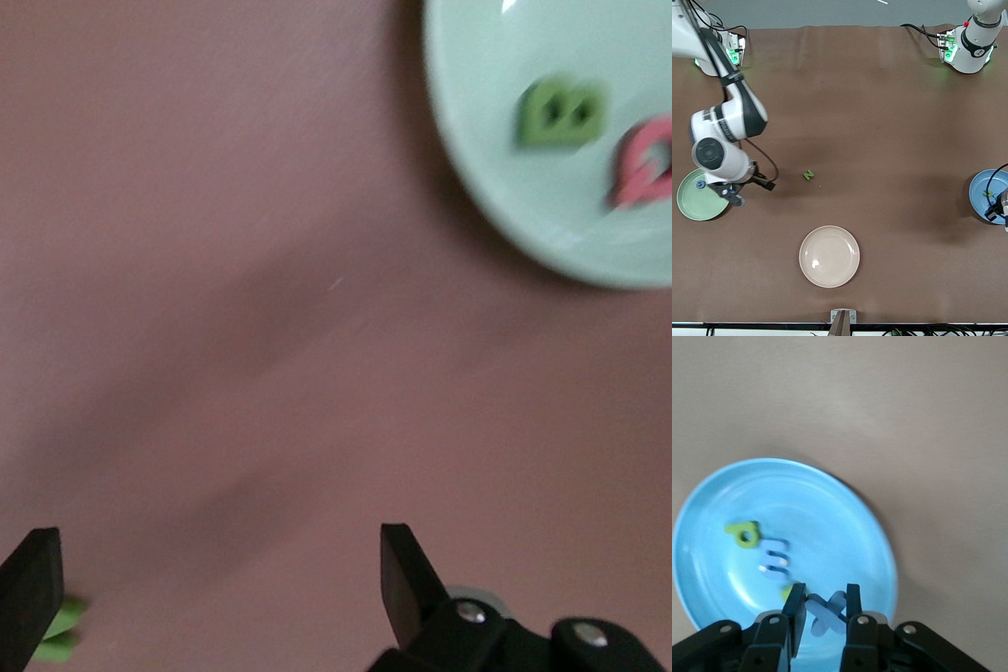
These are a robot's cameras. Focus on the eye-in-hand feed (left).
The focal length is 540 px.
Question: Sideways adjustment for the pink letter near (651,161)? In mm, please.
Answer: 173 mm right

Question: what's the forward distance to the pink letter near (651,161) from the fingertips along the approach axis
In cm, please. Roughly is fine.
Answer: 7 cm

